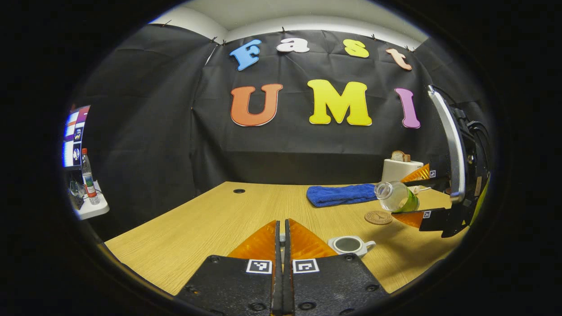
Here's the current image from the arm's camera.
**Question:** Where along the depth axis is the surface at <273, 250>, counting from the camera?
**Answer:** 8.7 centimetres.

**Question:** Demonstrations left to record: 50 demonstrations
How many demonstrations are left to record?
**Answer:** There are 50 demonstrations left to record.

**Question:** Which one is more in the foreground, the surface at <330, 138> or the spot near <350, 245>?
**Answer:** The spot near <350, 245>.

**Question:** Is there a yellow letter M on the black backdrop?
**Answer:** Yes, a yellow letter M is on the black backdrop.

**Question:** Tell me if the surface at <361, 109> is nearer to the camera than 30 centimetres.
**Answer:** No.

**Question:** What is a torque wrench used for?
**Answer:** A torque wrench is used to tighten a nut or bolt to a specific torque.

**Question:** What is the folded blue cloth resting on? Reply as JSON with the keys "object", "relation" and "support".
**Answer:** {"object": "blue cloth", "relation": "on", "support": "table"}

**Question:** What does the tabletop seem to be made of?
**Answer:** The tabletop seems to be made of wood or a wood-look laminate.

